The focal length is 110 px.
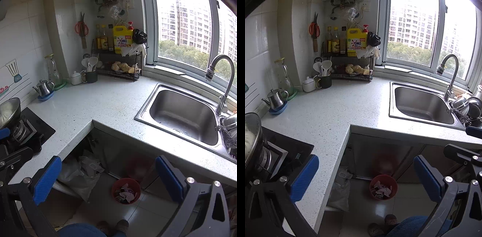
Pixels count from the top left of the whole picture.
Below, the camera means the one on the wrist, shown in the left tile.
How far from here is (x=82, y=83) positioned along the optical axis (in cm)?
72.4

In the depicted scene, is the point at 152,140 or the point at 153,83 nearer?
the point at 152,140

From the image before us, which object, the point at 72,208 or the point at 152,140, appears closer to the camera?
the point at 152,140

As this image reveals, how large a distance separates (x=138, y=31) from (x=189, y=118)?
66.7 centimetres

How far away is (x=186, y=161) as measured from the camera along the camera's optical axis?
28.8 cm

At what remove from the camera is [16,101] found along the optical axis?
35.6 cm

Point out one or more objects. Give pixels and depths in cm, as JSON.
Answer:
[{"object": "speckled countertop", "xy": [108, 102], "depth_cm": 53.4}, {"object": "red trash bin", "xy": [125, 190], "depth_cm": 77.2}]

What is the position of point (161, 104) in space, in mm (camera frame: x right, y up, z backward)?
(279, 91, -678)

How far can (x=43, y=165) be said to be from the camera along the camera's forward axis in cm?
28.5

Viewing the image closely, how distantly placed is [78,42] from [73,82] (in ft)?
1.032

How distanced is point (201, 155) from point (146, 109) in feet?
0.978

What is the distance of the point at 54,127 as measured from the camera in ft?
1.370

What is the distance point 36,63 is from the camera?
1.828ft

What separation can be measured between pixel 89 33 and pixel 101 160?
98.9cm

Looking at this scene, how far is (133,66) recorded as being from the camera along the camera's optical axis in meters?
0.716

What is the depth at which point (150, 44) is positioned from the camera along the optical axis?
2.141 feet

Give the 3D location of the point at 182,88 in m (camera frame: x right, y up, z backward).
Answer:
(0.449, 0.215, -0.663)

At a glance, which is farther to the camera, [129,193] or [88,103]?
[129,193]
